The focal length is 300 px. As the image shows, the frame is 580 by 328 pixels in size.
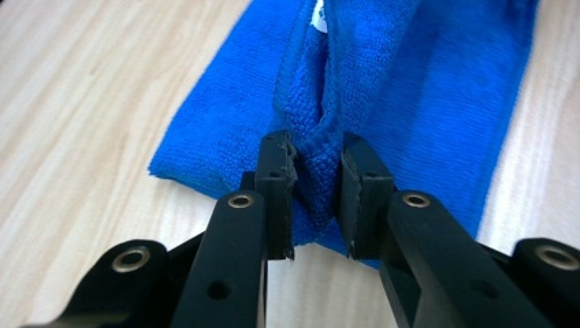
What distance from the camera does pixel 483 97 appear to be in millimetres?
142

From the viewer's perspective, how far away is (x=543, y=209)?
11.9 cm

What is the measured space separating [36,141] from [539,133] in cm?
30.1

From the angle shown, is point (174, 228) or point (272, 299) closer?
point (272, 299)

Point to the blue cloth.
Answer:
(383,82)

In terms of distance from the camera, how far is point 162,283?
0.196ft

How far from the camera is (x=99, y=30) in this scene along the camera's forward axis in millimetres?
242

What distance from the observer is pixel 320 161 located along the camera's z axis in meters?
0.095

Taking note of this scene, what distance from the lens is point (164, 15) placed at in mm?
229

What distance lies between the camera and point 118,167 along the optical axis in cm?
18.1

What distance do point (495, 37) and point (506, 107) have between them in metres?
0.042

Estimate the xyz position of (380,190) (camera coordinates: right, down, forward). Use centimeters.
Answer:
(2.5, 0.7, 7.9)

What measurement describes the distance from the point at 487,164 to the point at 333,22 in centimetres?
9.2

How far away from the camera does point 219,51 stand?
19.1cm

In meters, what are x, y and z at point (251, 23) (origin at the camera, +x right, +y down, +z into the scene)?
(-0.025, -0.092, 0.195)

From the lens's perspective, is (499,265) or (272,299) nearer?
(499,265)

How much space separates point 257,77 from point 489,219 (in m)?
0.138

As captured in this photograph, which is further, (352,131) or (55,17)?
(55,17)
